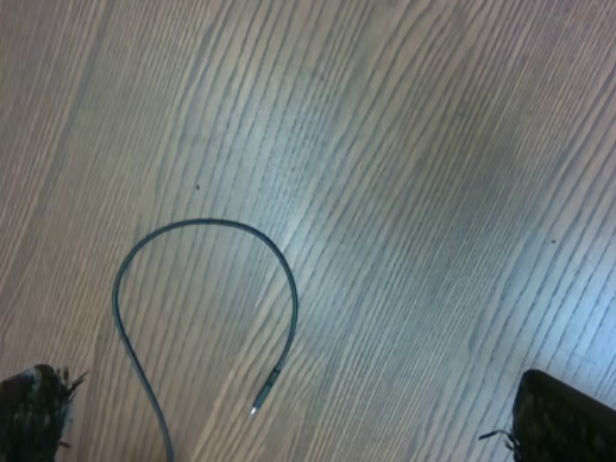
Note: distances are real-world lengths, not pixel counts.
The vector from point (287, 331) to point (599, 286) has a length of 24.3 centimetres.
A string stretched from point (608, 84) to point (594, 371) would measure 21.6 centimetres.
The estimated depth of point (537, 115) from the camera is 33.2 centimetres.
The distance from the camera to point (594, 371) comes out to 35.5 centimetres.
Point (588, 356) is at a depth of 35.3 centimetres.
